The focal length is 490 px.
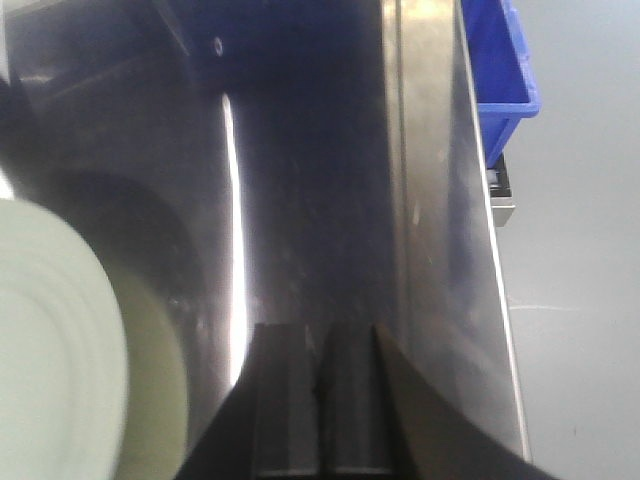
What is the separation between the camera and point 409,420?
0.257ft

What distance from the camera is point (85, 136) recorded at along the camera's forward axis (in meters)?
0.30

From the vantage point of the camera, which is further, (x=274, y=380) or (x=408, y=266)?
(x=408, y=266)

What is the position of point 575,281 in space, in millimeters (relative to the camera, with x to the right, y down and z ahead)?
(526, 118, 1024)

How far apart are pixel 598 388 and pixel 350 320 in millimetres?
934

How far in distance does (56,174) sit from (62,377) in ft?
0.41

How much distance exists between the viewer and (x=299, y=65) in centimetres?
30.6

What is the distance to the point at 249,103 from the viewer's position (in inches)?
11.63

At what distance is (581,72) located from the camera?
4.182 feet

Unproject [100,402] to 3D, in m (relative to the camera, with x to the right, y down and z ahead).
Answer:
(-0.087, 0.071, 0.200)

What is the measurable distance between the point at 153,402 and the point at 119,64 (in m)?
0.23

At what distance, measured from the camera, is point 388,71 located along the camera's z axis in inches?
11.47

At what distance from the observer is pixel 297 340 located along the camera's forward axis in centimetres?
10.5

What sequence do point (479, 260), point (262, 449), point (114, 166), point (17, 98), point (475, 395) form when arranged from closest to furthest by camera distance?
point (262, 449)
point (475, 395)
point (479, 260)
point (114, 166)
point (17, 98)

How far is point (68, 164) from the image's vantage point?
295 mm

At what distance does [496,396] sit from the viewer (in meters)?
0.20

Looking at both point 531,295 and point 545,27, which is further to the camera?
point 545,27

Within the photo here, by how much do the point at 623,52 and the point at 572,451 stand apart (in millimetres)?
990

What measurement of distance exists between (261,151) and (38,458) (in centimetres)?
17.5

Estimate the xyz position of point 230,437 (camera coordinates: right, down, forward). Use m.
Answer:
(-0.014, 0.034, 0.078)

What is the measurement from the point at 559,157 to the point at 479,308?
1.08 metres

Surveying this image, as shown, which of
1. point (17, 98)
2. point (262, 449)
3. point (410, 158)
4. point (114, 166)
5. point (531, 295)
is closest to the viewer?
point (262, 449)

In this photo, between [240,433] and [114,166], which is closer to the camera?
[240,433]
